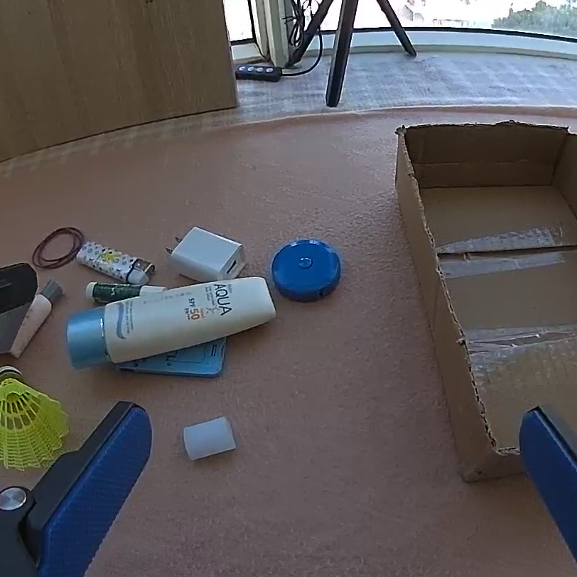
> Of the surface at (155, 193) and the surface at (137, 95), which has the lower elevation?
The surface at (155, 193) is lower.
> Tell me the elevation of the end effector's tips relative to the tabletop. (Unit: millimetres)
I'd estimate 128 millimetres.
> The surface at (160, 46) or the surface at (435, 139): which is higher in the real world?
It's the surface at (160, 46).
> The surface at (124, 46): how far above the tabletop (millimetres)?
Its height is 102 millimetres.
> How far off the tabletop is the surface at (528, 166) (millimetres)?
It's 25 millimetres up.
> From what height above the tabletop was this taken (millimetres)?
It's 252 millimetres up.
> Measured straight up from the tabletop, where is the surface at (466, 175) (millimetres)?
Its height is 18 millimetres.
